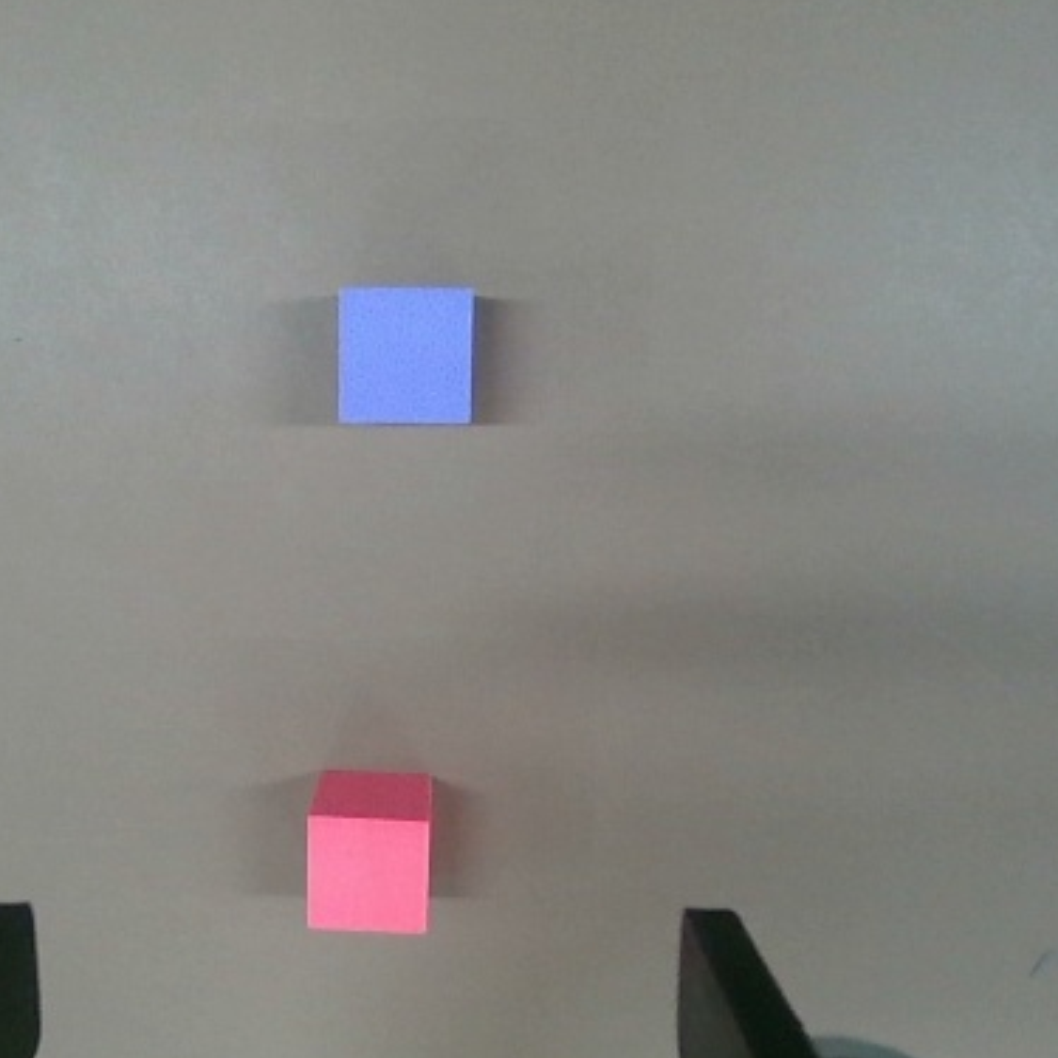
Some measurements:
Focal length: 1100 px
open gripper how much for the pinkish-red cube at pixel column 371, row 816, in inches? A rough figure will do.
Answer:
roughly 2 inches
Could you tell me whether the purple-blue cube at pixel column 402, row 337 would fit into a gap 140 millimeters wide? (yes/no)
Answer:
yes
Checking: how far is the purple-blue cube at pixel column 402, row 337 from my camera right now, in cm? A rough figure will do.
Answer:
roughly 49 centimeters
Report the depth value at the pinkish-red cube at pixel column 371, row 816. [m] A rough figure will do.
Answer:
roughly 0.55 meters
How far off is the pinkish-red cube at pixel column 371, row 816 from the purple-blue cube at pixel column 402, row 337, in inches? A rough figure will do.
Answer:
roughly 9 inches
